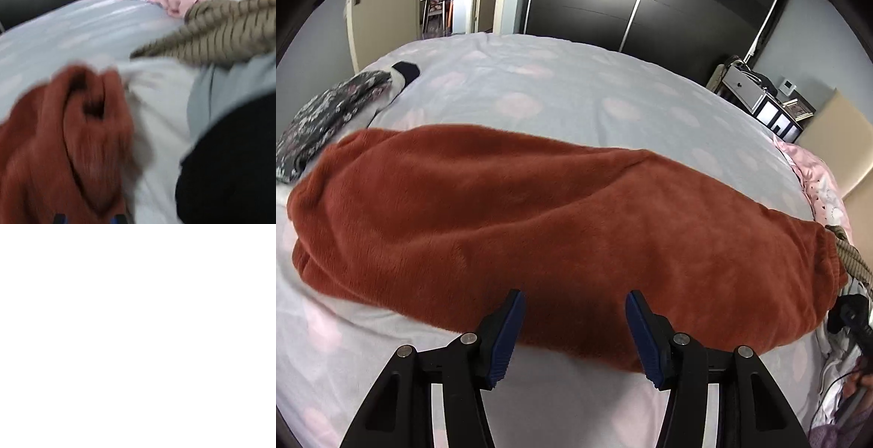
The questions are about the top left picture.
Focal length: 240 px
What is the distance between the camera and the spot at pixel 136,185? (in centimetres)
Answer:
Around 20 cm.
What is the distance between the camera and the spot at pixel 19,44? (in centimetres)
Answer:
Around 60 cm.
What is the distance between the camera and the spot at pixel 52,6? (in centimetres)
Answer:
Around 154 cm.
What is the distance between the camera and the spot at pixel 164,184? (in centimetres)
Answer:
Around 19 cm.
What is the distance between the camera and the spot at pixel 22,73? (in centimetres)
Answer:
Around 45 cm.
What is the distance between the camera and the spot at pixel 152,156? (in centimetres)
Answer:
Around 21 cm.
